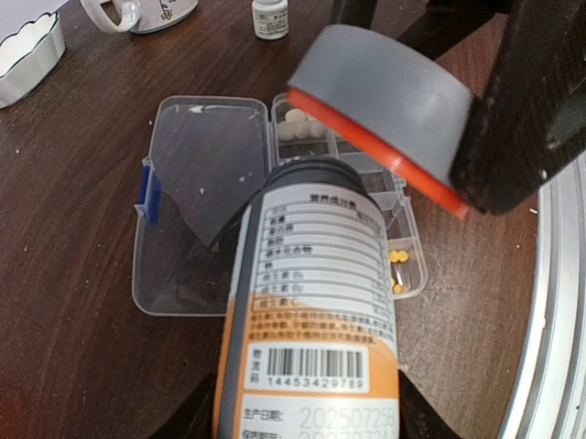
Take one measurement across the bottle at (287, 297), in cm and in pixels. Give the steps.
True size ≈ 4.4 cm
Opposite edges: (229, 297), (392, 297)
Size in the image = 392 − 229 = 163 px
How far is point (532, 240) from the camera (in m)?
0.16
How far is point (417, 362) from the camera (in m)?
0.13
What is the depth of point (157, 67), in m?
0.22
